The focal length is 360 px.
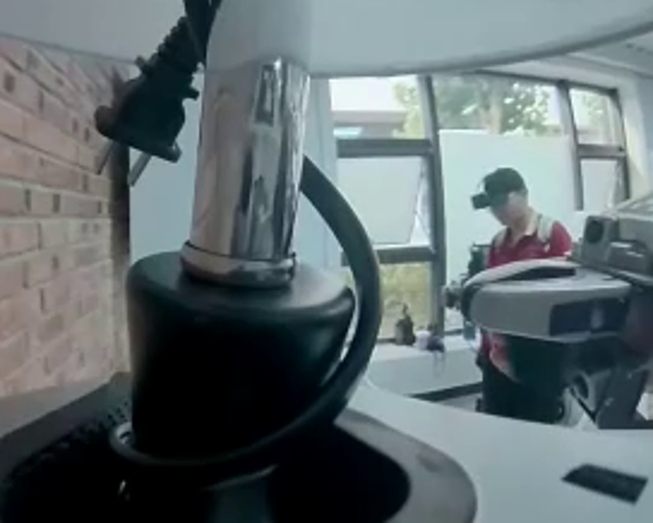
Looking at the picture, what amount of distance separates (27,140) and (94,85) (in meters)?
0.416

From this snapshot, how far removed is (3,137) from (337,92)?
2.647 metres

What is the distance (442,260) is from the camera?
309.5 centimetres

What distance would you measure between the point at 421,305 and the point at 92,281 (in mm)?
2651

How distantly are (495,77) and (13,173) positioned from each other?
373.6 cm

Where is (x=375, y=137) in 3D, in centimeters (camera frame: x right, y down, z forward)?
(41.1, -93.4, 282.4)

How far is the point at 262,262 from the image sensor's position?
2.82 inches

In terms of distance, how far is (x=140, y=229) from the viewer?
3.016 feet

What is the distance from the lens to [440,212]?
3.060m

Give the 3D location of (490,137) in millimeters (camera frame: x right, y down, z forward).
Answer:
(1475, -1005, 3176)

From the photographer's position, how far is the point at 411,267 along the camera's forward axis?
300.6 centimetres

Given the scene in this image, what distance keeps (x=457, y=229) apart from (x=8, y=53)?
10.459ft

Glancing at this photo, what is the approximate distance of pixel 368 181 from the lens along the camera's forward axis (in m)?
2.860

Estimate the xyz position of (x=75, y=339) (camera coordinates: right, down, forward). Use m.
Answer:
(-0.523, 0.194, 0.664)

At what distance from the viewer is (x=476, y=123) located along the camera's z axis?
3116mm

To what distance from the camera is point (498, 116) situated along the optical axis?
318.3cm

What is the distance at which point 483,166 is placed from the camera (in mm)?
3177
